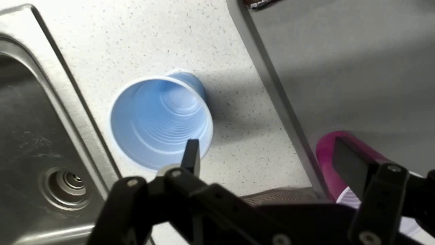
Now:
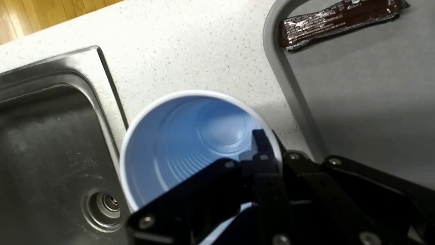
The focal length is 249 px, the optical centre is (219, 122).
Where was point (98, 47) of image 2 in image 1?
[32, 6]
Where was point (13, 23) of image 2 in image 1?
out of view
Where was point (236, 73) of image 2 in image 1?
[199, 34]
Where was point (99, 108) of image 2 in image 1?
[45, 79]
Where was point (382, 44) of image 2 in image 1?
[343, 0]
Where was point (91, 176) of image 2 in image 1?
[47, 155]
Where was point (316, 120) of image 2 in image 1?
[281, 81]
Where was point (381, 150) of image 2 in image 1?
[340, 106]
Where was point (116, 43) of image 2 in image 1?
[55, 1]
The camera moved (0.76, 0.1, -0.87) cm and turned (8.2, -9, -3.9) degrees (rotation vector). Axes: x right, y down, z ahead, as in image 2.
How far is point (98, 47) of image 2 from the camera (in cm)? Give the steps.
Match in image 1: (32, 6)
Lens distortion: small
With the camera's turn undone = (32, 6) rotated by (-8.2, 9, 3.9) degrees = (101, 46)
Shift in x = 101 - 98 = 3 px, too small to triangulate
Depth by eye ≈ 33.5 cm
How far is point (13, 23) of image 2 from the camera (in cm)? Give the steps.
Match in image 1: out of view, so can't triangulate
Depth by eye ≈ 117.3 cm
